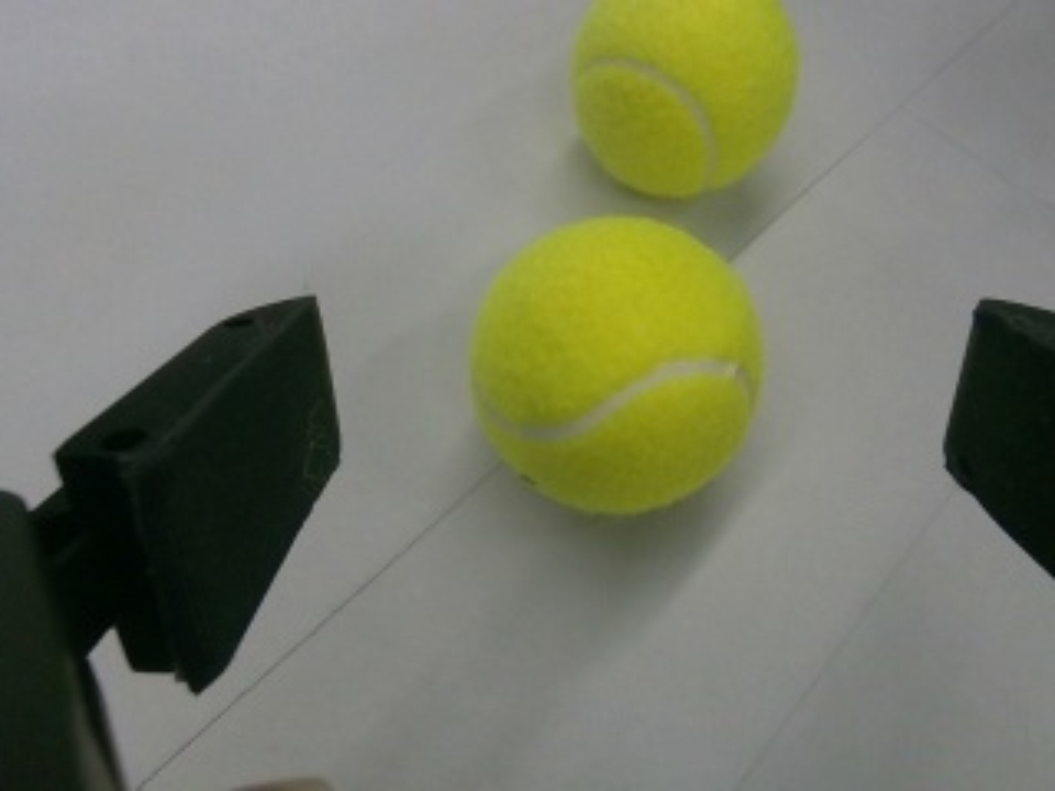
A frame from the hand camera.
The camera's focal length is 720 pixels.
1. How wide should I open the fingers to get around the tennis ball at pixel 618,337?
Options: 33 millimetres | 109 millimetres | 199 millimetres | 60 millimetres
60 millimetres
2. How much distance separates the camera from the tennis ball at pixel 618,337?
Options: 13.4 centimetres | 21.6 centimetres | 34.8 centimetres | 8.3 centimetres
13.4 centimetres
